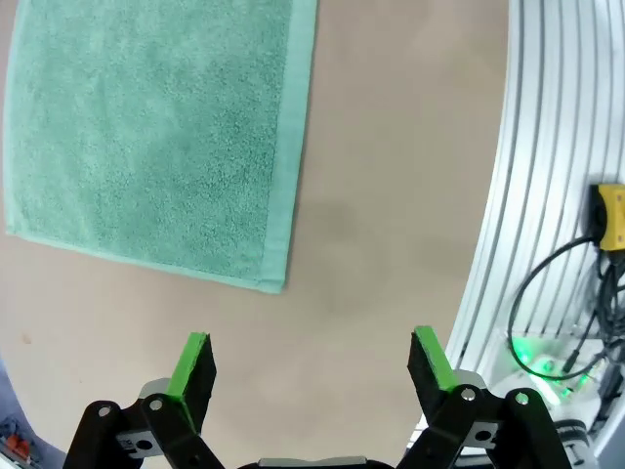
### closest to cam between the brown table at pixel (391, 176) and point (415, 402)?
The brown table at pixel (391, 176) is in front.

### In terms of depth, which comes first from the camera: point (461, 190) or point (560, 61)?
Point (461, 190) is closest.

### From the camera's point of view, is point (261, 264) or point (378, 37) farther away?
Point (261, 264) is more distant.

### Estimate the camera's range to point (96, 191). Report lengths in meters. No need to be exact.
0.28 m.

### Give me the direct distance from point (378, 37) to the brown table at pixel (391, 176). Report lengths in meters. No need to be exact.
Around 0.10 m.

### Quick check: how far is point (261, 264) from point (461, 190)? Report lengths in meters. No need to be exact.
It comes to 0.16 m.

### distance from camera to point (424, 245)? Report lengths in meters. No need to be exact.
Around 0.26 m.

